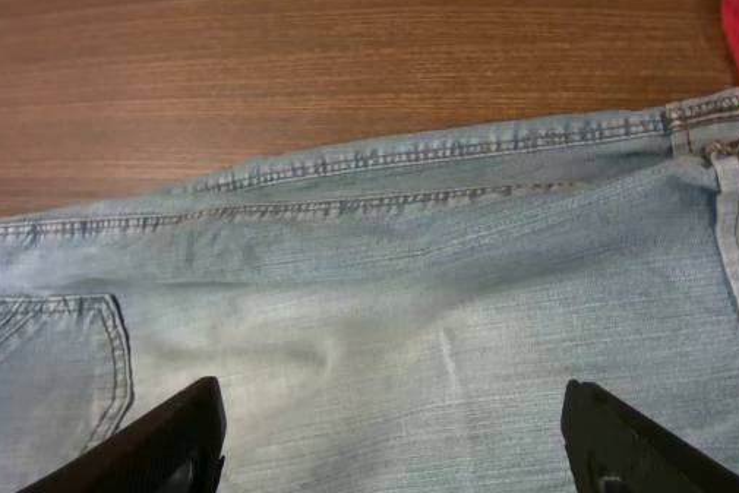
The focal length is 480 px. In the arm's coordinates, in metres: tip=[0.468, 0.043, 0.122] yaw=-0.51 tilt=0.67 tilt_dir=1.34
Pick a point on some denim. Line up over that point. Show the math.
Denim: pixel (397, 278)
Going straight down, the gripper lands at: (466, 361)
Error right in the image ~ -0.033 m
Error up in the image ~ 0.039 m
Image right, in the arm's axes = (cos(yaw), sin(yaw)) = (cos(-0.51), sin(-0.51)) = (0.873, -0.488)
Image up, in the arm's axes = (-sin(yaw), cos(yaw)) = (0.488, 0.873)
Move = error right * image right + error up * image up = -0.033 * (0.873, -0.488) + 0.039 * (0.488, 0.873) = (-0.010, 0.050) m
New position = tip + move = (0.468, 0.043) + (-0.010, 0.050) = (0.458, 0.093) m
Length of the move = sqrt((-0.010)**2 + 0.050**2) = 0.051 m
Lined up to begin with (within 0.02 m)? 0.051 >= 0.02, so no
